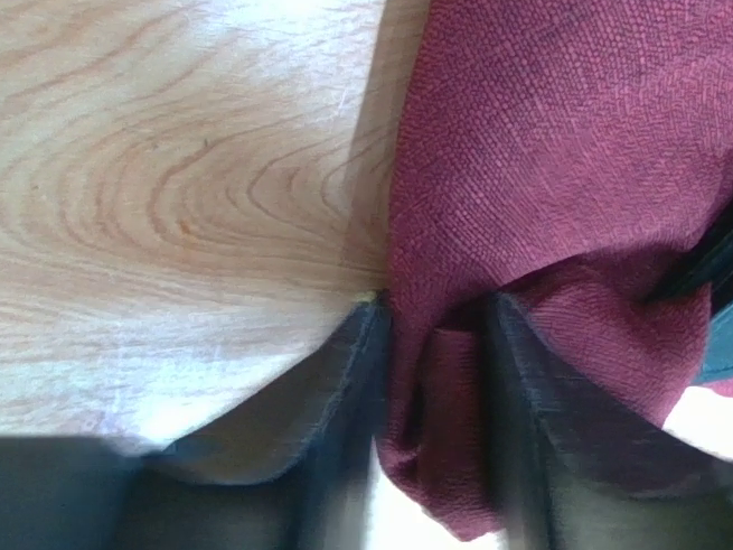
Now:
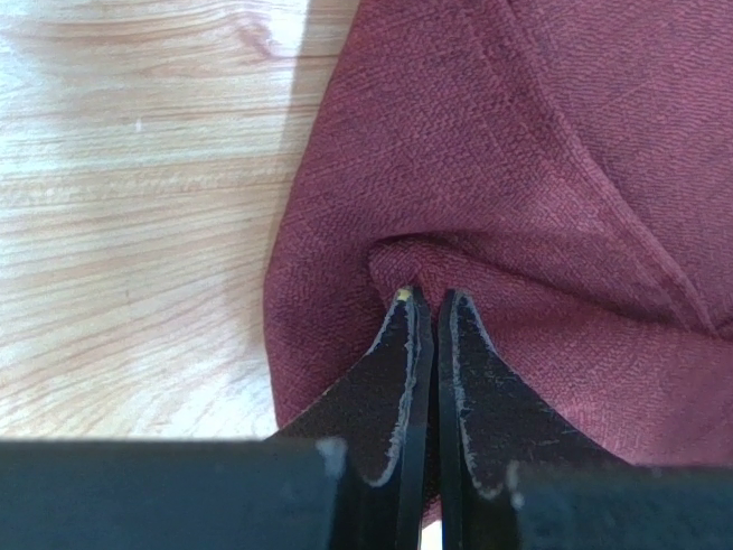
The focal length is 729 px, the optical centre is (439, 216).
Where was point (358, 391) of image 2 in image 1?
on the gripper
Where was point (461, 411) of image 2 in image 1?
on the gripper
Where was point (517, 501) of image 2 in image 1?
on the gripper
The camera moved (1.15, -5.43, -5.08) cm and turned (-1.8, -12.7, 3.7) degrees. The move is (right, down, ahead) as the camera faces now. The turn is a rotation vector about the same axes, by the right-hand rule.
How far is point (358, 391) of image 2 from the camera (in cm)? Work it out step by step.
Same point in image 1: it moves with the camera, so can't triangulate
Depth ≈ 9.2 cm
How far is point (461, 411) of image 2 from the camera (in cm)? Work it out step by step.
Same point in image 1: it moves with the camera, so can't triangulate
Depth ≈ 8.5 cm
